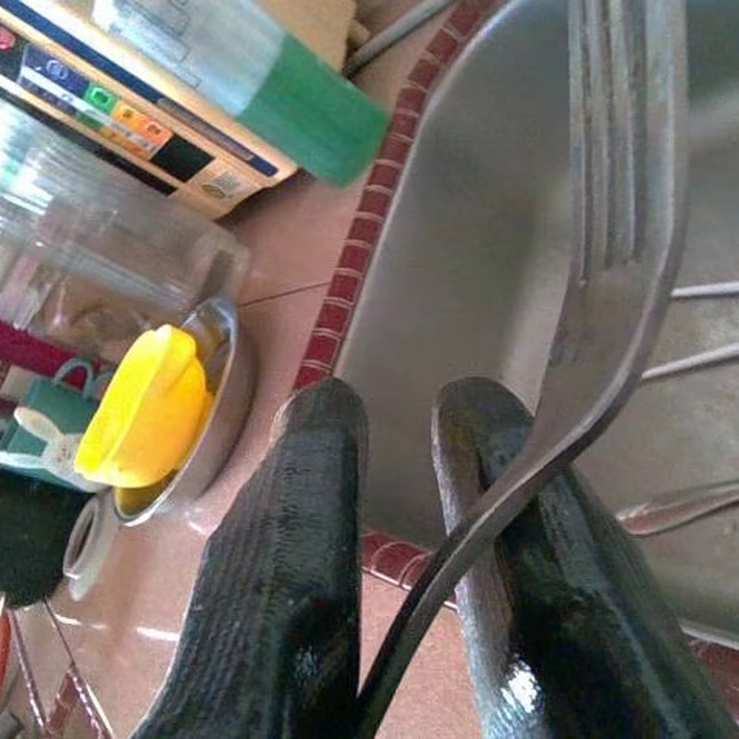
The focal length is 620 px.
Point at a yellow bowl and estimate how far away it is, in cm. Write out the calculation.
Location: (142, 431)
Endpoints: (115, 485), (191, 337)
Size in pixels = √((191 - 115)² + (485 - 337)²) = 166 px
True size ≈ 10.5 cm
Distance = focal length × true size / size in pixels = 620 × 10.5 / 166 = 39.2 cm
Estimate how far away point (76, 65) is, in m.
0.384
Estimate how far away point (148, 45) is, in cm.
33.0
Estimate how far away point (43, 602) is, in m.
0.572
